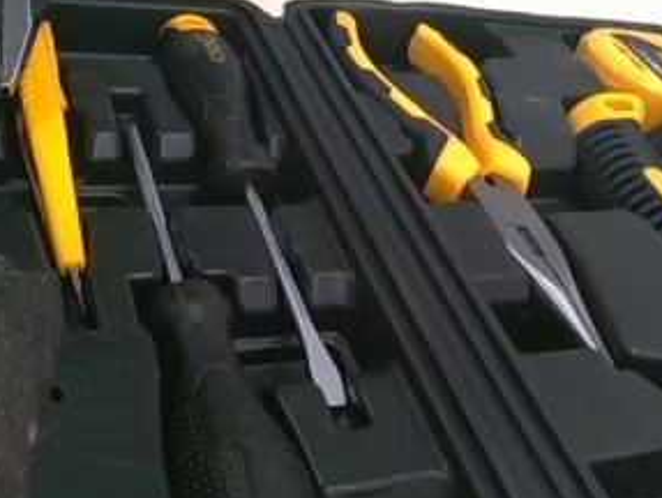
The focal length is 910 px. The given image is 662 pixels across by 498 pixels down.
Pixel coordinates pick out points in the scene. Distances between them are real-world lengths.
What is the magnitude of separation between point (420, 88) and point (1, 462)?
0.831 feet

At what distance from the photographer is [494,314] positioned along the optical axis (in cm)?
24.5

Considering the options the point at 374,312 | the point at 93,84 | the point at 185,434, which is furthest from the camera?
the point at 93,84

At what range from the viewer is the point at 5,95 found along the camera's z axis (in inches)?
9.34

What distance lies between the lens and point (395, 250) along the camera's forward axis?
239 mm

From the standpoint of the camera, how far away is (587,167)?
301mm

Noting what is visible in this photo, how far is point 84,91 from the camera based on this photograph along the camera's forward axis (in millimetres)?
266

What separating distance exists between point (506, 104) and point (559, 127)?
20 millimetres

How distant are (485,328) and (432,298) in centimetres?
1.6

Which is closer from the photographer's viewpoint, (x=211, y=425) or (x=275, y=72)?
(x=211, y=425)

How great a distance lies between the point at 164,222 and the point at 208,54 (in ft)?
0.244

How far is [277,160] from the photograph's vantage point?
0.882ft

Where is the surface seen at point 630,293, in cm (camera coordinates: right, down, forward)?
(8.1, 1.2, 24.8)

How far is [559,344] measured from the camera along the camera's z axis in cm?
23.7

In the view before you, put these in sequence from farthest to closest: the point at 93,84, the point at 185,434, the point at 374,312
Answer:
1. the point at 93,84
2. the point at 374,312
3. the point at 185,434

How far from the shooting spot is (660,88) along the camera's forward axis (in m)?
0.339

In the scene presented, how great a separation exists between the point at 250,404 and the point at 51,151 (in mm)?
89

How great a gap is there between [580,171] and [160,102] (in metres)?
0.139

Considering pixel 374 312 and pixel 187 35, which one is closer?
pixel 374 312

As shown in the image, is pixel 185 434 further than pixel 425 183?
No

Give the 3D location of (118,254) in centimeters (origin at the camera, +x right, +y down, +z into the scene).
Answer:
(-5.1, 0.1, 22.0)

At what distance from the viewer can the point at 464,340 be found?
0.220 m

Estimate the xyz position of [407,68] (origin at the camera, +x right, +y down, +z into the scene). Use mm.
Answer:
(28, -68, 333)
